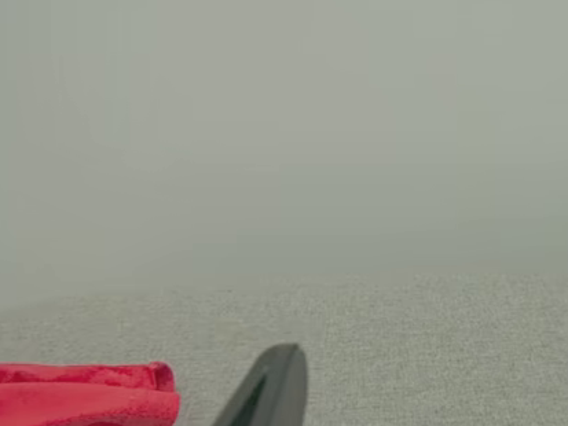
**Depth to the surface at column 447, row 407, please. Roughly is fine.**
Approximately 0.30 meters.

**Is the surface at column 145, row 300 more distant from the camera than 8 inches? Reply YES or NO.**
YES.

